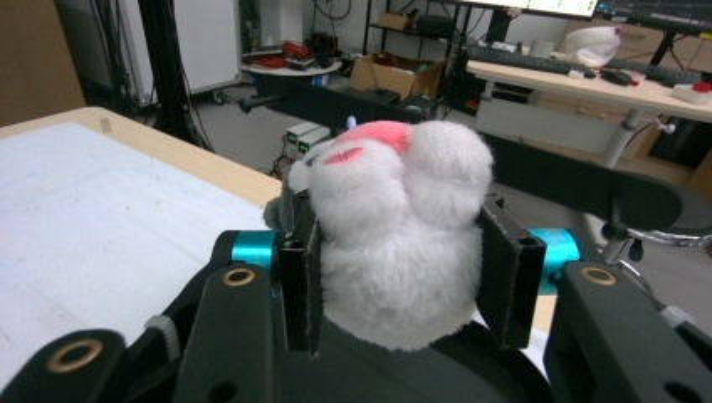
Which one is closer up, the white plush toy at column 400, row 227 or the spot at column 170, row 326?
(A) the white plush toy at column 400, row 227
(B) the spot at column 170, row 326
B
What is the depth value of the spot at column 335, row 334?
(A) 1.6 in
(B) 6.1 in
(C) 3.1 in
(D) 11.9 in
D
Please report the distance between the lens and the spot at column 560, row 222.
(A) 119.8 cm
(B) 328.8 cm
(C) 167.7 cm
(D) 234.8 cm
C
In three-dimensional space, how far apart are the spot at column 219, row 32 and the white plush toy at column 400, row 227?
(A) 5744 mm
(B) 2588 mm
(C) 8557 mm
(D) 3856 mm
B
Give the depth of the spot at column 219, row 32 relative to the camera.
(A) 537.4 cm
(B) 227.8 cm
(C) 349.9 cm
B
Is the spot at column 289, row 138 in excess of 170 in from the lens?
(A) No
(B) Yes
A
